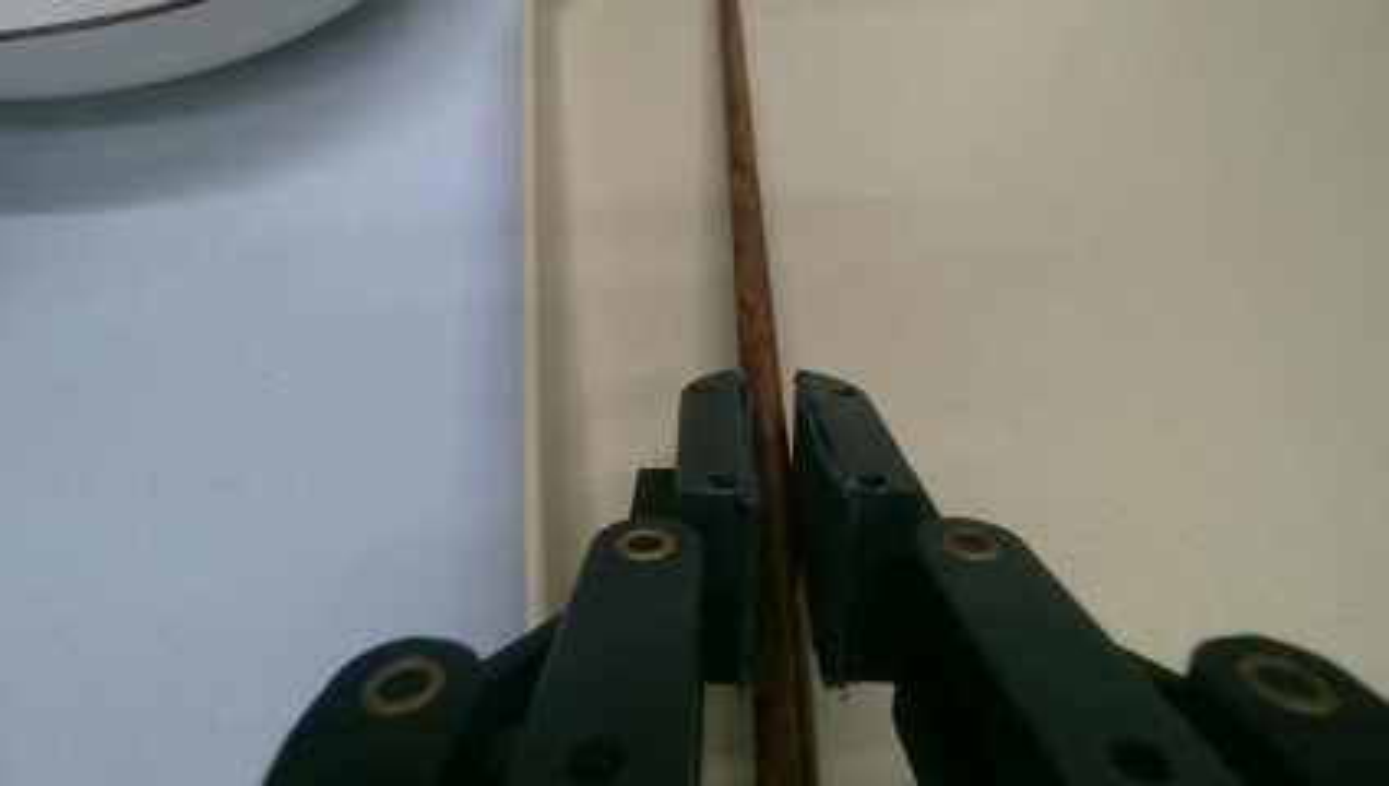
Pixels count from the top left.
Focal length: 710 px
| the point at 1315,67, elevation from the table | 0.0 centimeters. |
